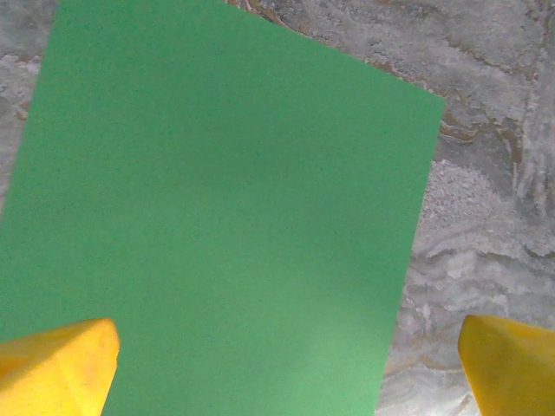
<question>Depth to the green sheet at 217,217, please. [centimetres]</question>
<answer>16.1 centimetres.</answer>
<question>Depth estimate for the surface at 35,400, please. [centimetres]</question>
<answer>6.5 centimetres.</answer>
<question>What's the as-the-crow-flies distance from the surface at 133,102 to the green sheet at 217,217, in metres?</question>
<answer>0.062 metres.</answer>
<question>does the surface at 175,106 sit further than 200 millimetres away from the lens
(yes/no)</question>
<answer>No.</answer>
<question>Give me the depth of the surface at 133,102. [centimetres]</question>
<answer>14.7 centimetres.</answer>
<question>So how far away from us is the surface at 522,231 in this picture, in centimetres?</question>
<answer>22.6 centimetres.</answer>
